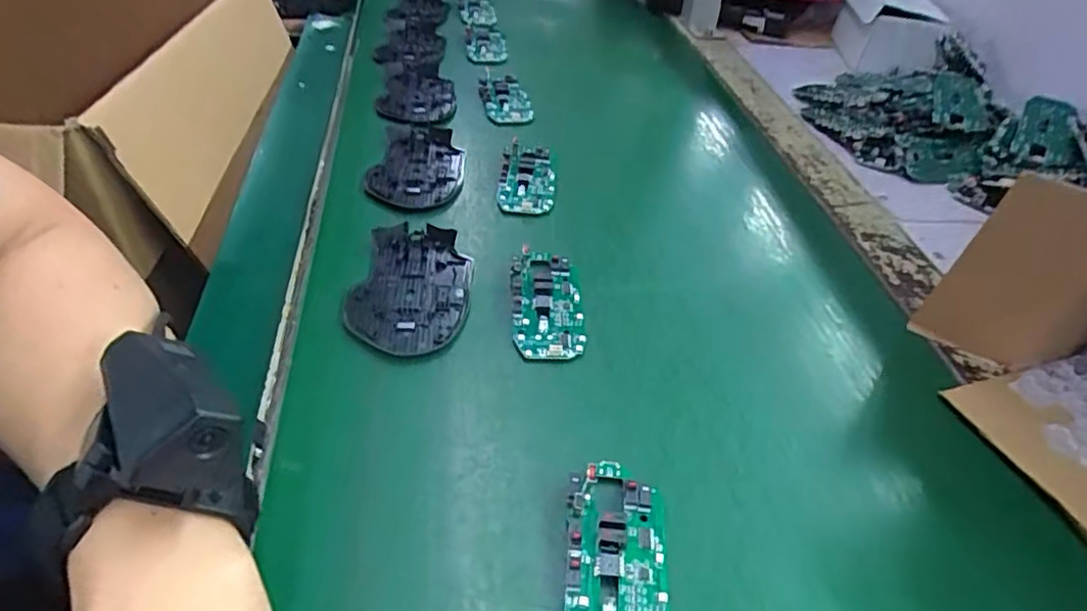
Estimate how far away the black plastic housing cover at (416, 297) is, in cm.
41.0
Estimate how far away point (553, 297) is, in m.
0.390
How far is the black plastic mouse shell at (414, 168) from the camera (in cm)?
50.7
